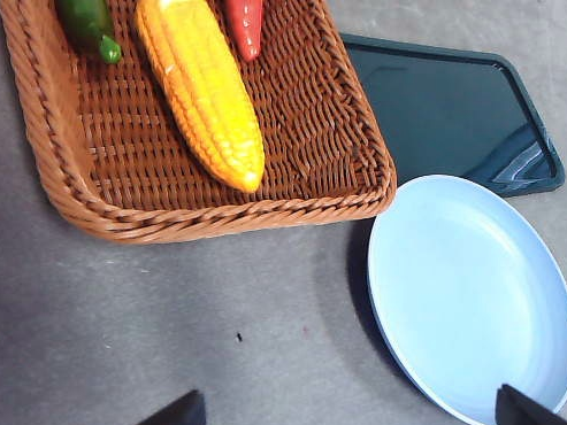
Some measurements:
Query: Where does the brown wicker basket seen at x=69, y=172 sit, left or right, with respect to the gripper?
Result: left
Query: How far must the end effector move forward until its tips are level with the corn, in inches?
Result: 8.2
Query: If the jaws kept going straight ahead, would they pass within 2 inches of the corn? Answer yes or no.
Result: No
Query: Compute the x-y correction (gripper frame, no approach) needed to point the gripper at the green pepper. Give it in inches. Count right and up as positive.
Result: -5.9, 4.0
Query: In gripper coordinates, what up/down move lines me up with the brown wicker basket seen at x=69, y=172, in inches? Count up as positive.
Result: 1.3
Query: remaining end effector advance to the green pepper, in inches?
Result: 8.7
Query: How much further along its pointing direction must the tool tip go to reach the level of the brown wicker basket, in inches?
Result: 4.9
